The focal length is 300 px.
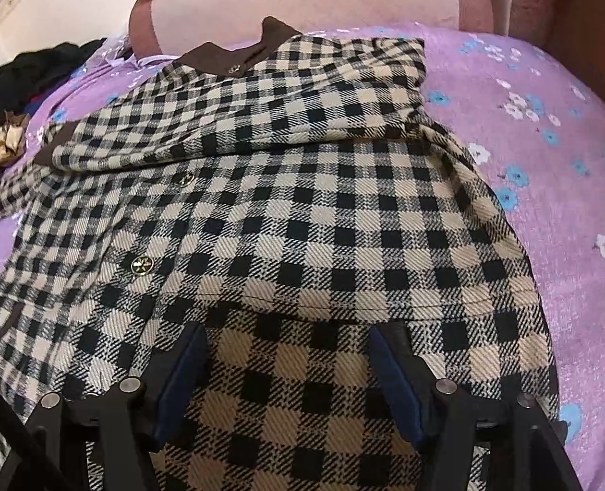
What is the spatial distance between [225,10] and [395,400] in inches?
25.92

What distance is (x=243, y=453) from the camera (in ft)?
0.319

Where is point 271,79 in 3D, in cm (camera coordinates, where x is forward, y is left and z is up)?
(28.6, 3.2, 18.2)

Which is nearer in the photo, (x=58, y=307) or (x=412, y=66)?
(x=58, y=307)

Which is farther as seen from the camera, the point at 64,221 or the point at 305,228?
the point at 64,221

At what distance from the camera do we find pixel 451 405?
0.065 meters

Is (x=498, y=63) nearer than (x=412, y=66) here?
No

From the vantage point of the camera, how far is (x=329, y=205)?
7.07 inches

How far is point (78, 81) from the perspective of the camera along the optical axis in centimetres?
45.5

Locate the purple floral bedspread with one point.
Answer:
[580, 157]

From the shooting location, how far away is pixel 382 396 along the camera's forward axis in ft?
0.352

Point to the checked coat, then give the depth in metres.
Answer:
(291,216), 0.174 metres

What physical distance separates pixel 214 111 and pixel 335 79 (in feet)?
0.408

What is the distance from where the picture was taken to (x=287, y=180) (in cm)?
19.7

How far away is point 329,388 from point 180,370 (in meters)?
0.062

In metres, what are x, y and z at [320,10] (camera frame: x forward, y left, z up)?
(0.437, -0.041, 0.452)

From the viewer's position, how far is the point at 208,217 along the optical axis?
0.601 feet

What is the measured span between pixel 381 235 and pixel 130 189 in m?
0.205

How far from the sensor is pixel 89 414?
5.8 cm
